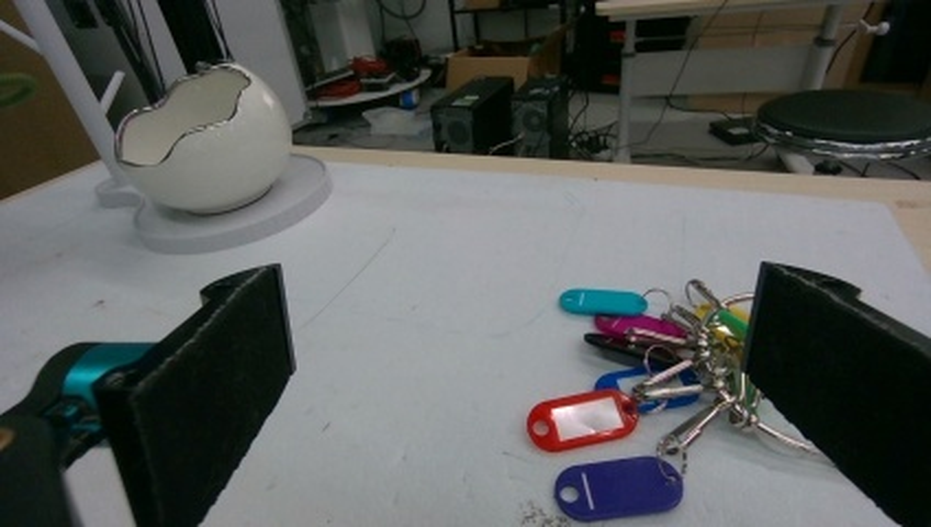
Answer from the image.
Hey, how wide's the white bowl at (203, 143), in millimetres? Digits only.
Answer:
124
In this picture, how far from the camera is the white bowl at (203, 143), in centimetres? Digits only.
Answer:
33.7
